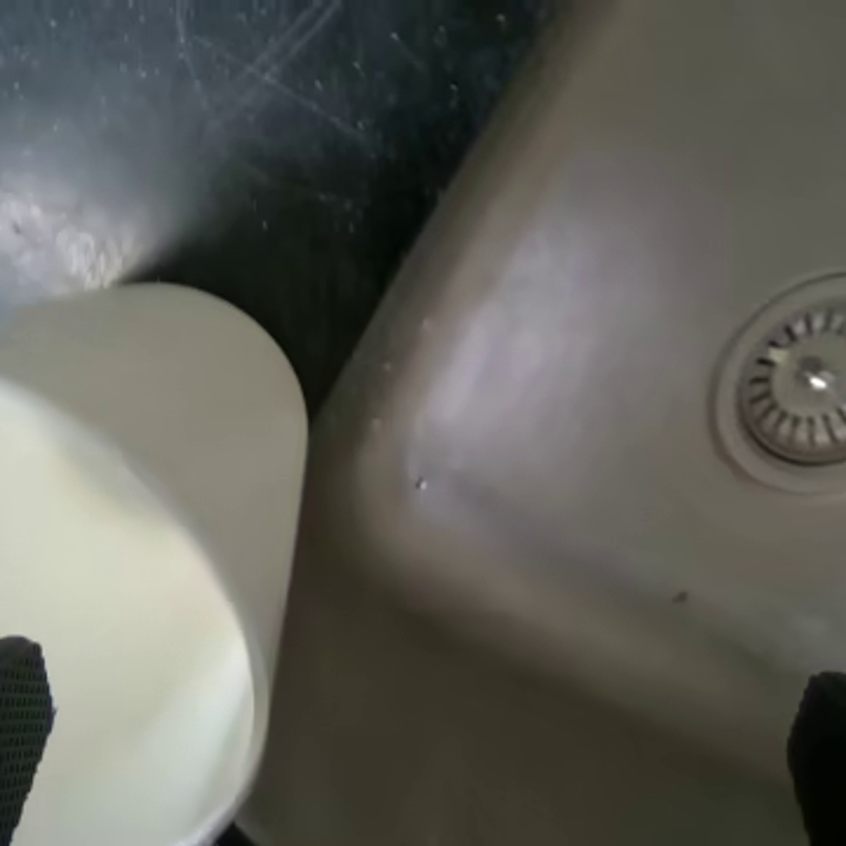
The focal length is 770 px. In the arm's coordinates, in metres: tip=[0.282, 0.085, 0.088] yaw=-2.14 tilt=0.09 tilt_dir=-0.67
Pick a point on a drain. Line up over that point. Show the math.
Drain: pixel (837, 386)
Going straight down, the gripper lands at: (426, 269)
Offset right in the picture: about 0.194 m
Offset up in the picture: about -0.049 m
Picture right, in the arm's axes = (cos(yaw), sin(yaw)) = (cos(-2.14), sin(-2.14)) = (-0.539, -0.842)
Picture up, in the arm's axes = (-sin(yaw), cos(yaw)) = (0.842, -0.539)
Move = offset right * picture right + offset up * picture up = 0.194 * (-0.539, -0.842) + (-0.049) * (0.842, -0.539) = (-0.146, -0.137) m
Goal = tip + move = (0.282, 0.085) + (-0.146, -0.137) = (0.136, -0.052) m
Length of the move = sqrt((-0.146)^2 + (-0.137)^2) = 0.200 m
Already lined up (within 0.02 m)? 0.200 >= 0.02, so no
